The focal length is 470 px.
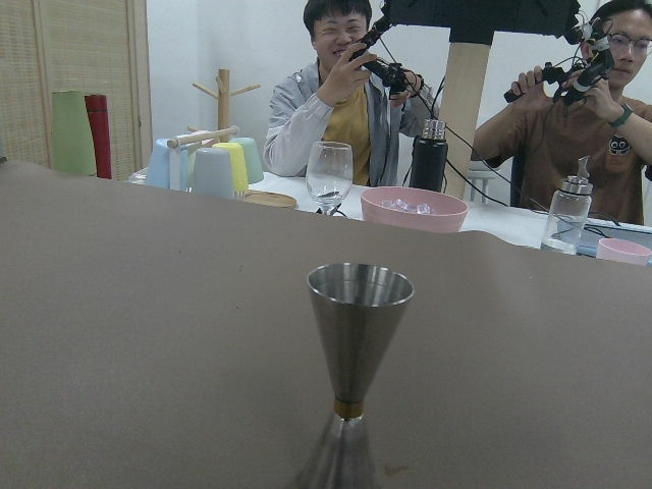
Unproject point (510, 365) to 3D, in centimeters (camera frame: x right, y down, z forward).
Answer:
(14.2, 9.1, 36.6)

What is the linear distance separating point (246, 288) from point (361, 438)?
21.2 cm

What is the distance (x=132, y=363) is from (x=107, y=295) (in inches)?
4.41

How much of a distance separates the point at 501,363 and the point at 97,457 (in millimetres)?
284

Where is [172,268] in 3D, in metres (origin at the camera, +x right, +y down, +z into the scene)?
(-0.156, 0.022, 0.481)

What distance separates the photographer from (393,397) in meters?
0.32

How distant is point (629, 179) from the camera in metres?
1.43

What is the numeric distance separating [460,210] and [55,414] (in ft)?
2.44

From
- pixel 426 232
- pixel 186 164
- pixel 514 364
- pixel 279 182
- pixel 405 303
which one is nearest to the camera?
pixel 405 303

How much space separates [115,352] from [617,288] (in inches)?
20.33

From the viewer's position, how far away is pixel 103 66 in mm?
1754

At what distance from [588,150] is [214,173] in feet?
3.95

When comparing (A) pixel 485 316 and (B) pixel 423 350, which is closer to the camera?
(B) pixel 423 350

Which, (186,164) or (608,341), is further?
(186,164)

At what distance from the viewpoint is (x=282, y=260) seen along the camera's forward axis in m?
0.53

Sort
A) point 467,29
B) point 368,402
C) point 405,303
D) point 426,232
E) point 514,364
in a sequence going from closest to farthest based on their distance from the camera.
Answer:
point 405,303
point 368,402
point 514,364
point 426,232
point 467,29

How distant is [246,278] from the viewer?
0.47 m

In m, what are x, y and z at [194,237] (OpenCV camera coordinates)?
(-0.159, -0.011, 0.567)

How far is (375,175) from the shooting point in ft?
4.84

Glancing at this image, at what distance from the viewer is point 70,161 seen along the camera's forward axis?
85.5 cm

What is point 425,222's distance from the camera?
0.78 meters

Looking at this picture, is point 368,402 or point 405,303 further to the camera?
point 368,402

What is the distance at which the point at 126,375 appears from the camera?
0.32 metres
